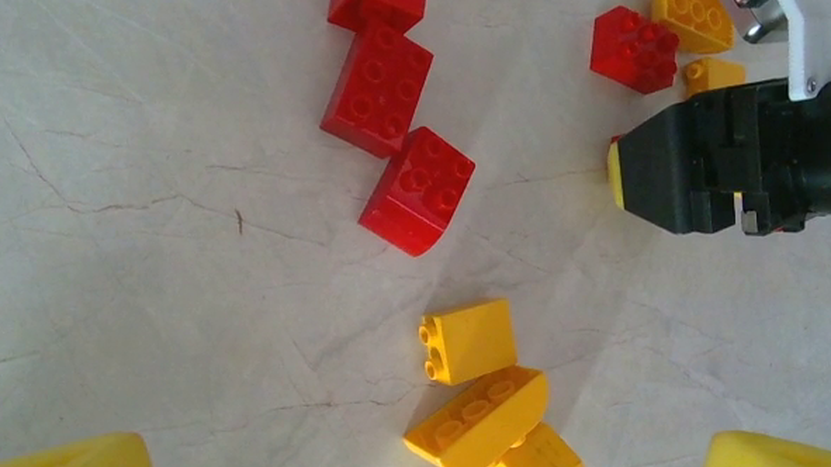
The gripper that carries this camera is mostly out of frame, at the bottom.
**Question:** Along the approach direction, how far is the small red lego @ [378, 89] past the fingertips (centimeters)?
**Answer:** 16.6

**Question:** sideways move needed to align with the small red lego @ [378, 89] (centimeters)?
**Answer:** 1.8 to the left

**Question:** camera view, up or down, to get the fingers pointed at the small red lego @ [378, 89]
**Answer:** up

